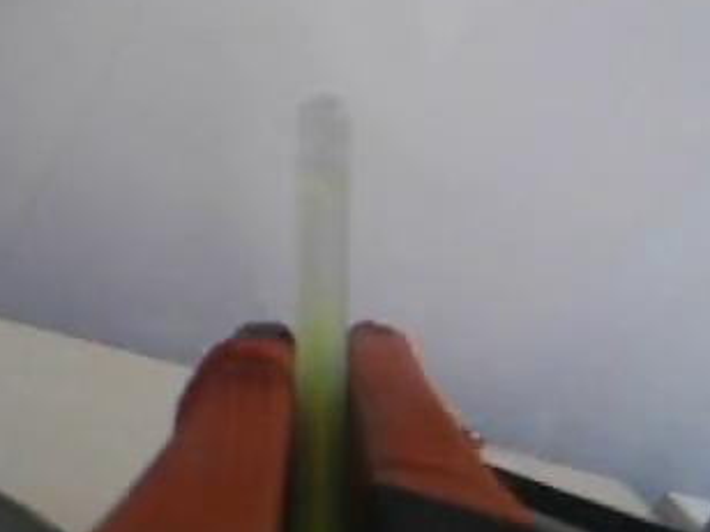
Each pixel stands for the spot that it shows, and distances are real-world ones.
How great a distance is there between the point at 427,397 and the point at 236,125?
29.68 inches

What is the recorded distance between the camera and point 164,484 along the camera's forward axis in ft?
0.283

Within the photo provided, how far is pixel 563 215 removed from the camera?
102.0cm

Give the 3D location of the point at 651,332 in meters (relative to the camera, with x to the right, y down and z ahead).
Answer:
(0.287, 0.062, 1.139)

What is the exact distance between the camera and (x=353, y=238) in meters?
0.938

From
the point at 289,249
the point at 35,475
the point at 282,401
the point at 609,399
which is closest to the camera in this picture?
the point at 282,401

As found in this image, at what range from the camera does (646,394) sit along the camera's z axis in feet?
3.875

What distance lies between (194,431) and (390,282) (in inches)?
34.81

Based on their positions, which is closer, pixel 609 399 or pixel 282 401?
pixel 282 401

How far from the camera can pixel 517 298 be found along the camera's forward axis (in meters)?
1.045

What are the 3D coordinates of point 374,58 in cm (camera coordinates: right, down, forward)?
(1.6, -15.9, 86.2)

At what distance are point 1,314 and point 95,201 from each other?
110mm

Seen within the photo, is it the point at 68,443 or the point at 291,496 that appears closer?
the point at 291,496

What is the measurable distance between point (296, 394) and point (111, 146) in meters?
0.733

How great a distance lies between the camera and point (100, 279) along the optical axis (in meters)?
0.863

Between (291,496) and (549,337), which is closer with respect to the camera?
(291,496)

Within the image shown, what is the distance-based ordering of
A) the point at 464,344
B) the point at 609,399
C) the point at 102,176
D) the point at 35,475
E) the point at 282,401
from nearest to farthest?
1. the point at 282,401
2. the point at 35,475
3. the point at 102,176
4. the point at 464,344
5. the point at 609,399

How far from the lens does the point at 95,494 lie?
61.4 cm

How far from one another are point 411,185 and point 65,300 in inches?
11.42

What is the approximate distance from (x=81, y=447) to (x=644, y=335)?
65.6cm

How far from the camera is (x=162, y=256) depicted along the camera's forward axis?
2.865 feet

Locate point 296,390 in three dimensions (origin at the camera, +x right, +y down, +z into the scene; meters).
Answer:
(-0.005, 0.011, 0.103)

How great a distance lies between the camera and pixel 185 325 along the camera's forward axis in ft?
3.005
